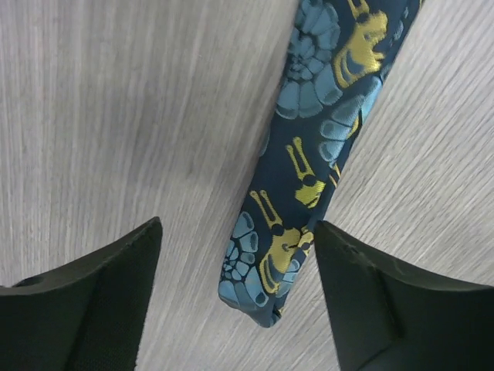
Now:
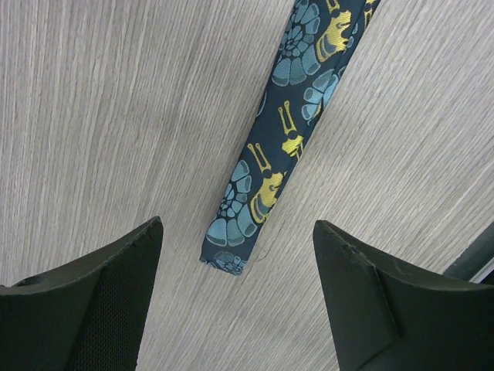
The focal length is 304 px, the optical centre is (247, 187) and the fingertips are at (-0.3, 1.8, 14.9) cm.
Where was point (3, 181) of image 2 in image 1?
[15, 225]
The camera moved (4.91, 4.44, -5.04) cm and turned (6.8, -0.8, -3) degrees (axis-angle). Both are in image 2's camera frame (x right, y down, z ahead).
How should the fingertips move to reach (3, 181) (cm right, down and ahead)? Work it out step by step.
Same point in image 1: (15, 225)
Lens distortion: small
Corrected for the turn = (15, 225) rotated by (-6.8, 0.8, 3) degrees = (15, 249)
Parallax in y = 249 - 181 = 68 px
Pixels from centre = 249 - 187 = 62 px
Depth = (focal length * move down - pixels from centre * move ahead) / parallax = (304 * 4.44 - 62 * (-5.04)) / 68 = (1349.76 - (-312.48)) / 68 = 1662.24 / 68 = 24.4 cm
Right of the camera ~ -19.9 cm
Down from the camera ~ -0.5 cm
From the fingertips = (right, down, depth) - fingertips = (-19.9, -0.5, 24.4) - (-0.3, 1.8, 14.9) = (-19.6, -2.3, 9.5) cm
Between the fingers? no
